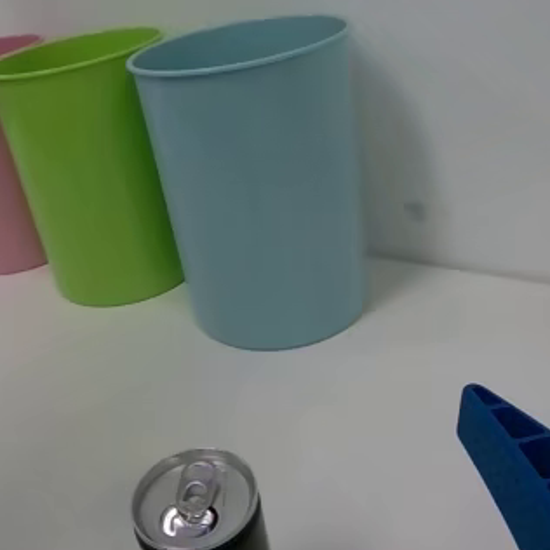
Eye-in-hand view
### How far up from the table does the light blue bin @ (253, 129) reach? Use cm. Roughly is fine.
Approximately 22cm

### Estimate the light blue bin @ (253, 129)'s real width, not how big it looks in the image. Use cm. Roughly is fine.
Approximately 14cm

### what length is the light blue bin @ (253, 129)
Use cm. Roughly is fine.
Approximately 26cm

